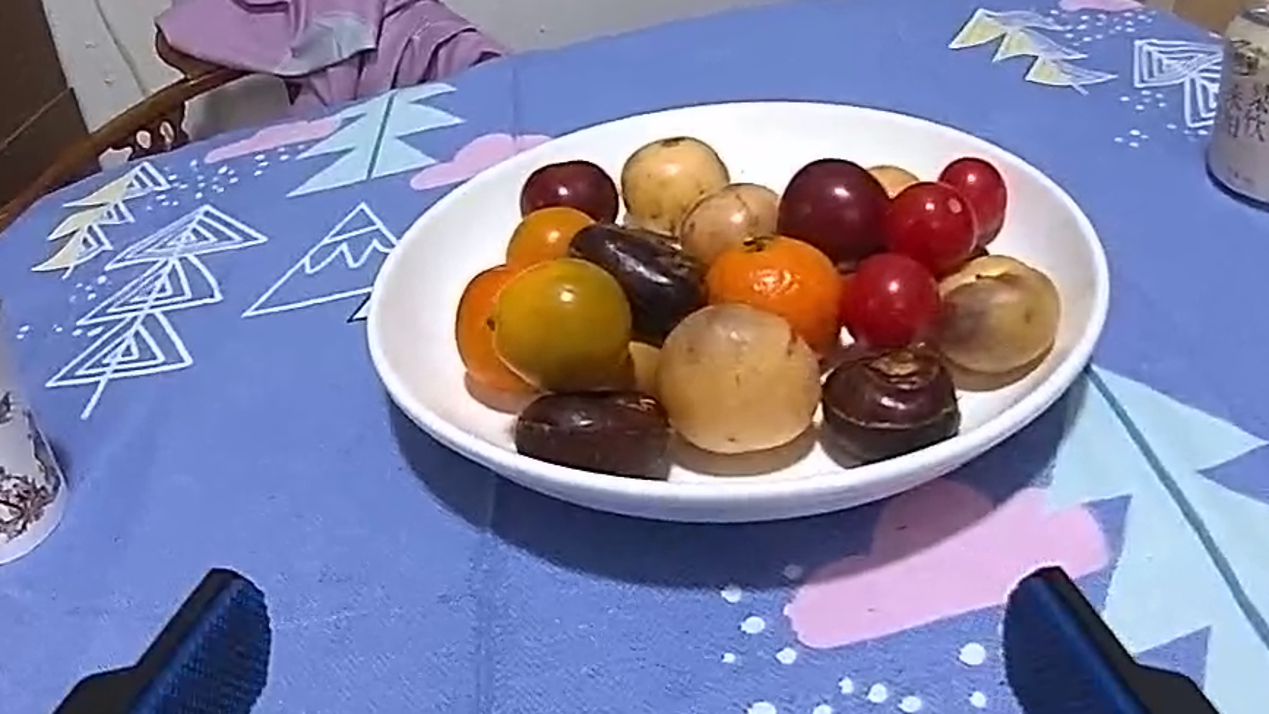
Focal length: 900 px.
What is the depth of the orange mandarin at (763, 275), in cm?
28.0
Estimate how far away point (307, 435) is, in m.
0.308
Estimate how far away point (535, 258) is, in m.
0.315
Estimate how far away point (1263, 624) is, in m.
0.187
